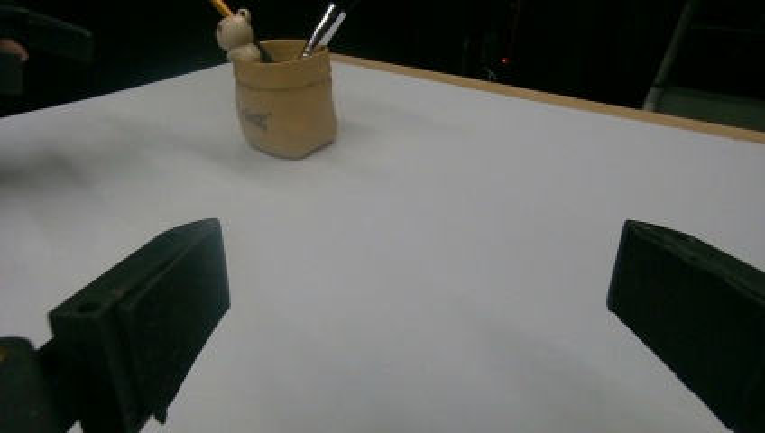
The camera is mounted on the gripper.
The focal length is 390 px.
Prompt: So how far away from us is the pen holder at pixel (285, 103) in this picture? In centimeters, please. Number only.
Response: 29.2

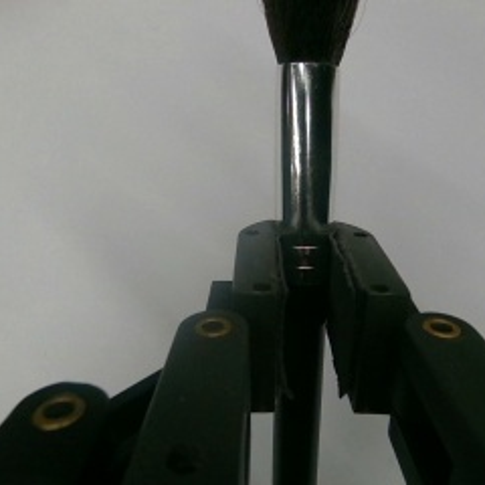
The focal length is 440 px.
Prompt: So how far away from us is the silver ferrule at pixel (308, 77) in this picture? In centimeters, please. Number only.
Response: 7.7

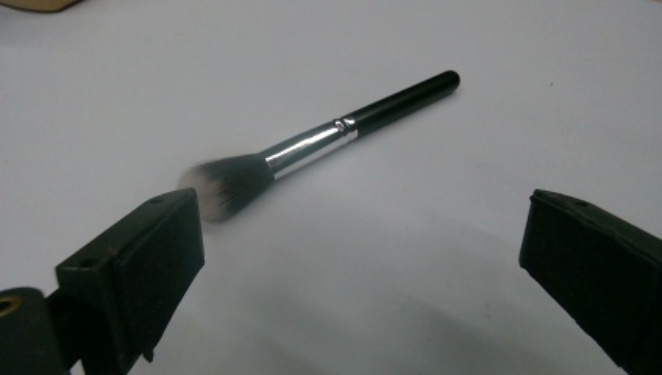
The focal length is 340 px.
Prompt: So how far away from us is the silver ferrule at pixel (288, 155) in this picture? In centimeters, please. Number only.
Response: 14.0

